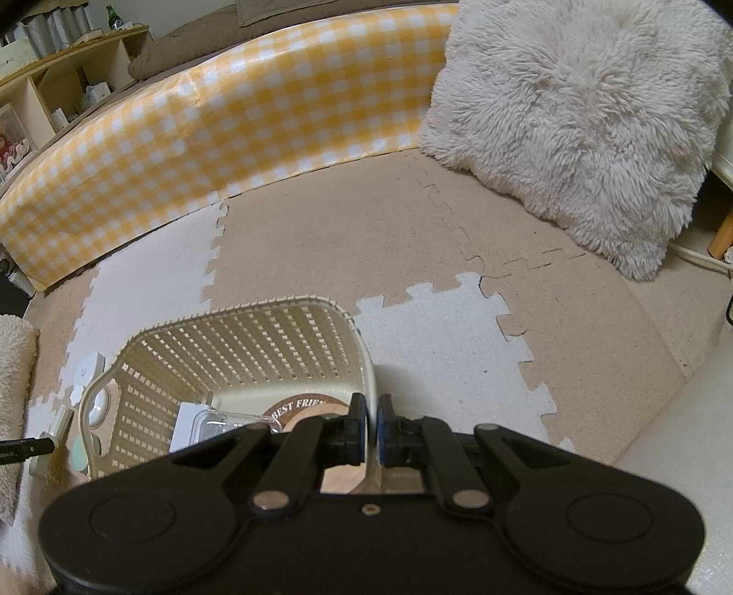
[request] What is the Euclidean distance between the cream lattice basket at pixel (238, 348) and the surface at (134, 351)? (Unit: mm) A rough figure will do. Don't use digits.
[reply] Eighty-nine millimetres
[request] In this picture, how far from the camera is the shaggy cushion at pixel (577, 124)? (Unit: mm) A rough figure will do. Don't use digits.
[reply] Two hundred thirty millimetres
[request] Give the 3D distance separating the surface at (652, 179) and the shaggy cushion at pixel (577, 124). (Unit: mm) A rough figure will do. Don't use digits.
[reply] Eighty-four millimetres
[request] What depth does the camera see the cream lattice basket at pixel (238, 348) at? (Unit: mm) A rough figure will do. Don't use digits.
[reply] Two hundred seventeen millimetres
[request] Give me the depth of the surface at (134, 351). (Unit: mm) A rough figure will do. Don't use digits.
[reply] Two hundred nine millimetres
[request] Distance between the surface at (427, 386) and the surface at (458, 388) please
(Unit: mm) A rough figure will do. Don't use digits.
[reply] Twenty-four millimetres
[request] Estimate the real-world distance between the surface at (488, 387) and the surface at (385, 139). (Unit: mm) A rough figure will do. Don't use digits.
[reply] Three hundred ninety-seven millimetres
